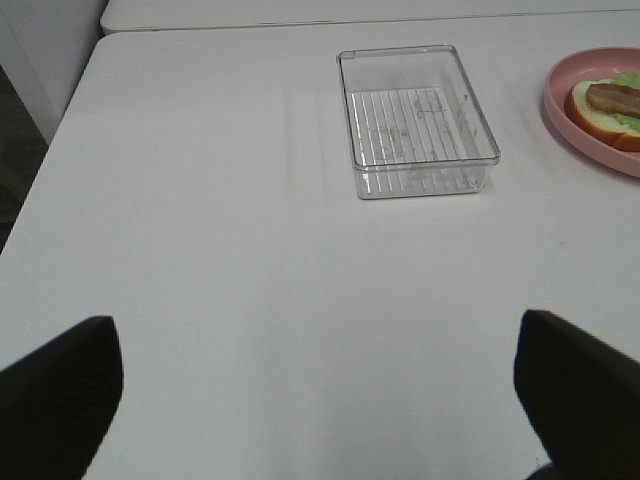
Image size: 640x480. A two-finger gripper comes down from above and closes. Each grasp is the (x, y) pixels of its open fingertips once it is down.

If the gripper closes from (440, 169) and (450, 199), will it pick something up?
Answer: Yes

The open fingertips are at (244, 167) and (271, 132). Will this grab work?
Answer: No

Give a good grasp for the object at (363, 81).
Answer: [[442, 119], [491, 116]]

